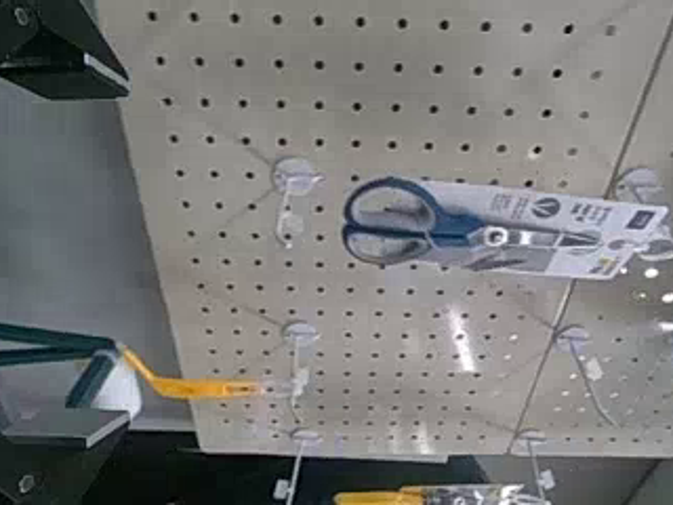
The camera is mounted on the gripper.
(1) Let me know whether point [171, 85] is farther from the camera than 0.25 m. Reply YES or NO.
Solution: YES
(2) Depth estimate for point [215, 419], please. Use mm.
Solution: Around 552 mm
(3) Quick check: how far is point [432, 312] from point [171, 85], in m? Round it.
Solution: Around 0.31 m
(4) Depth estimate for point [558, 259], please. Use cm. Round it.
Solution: Around 32 cm
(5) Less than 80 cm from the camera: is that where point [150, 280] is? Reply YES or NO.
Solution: YES
